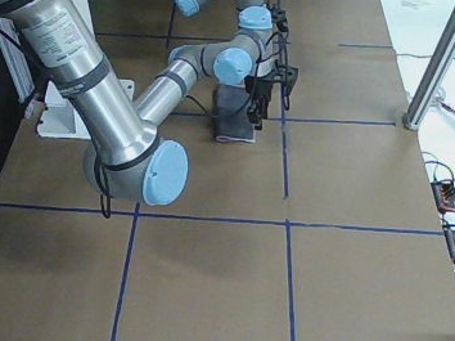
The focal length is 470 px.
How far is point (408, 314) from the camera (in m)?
1.091
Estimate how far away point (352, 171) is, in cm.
134.8
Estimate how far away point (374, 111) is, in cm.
149.6
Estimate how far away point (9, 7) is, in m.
0.610
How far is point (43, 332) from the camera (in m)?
1.064
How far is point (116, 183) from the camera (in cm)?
86.2
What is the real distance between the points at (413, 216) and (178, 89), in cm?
69.8
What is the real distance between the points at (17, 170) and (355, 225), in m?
0.942
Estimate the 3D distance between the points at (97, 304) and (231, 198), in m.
0.455
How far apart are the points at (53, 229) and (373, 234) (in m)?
0.825
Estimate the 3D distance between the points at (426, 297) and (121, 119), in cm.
81.8
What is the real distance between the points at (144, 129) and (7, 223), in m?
0.606
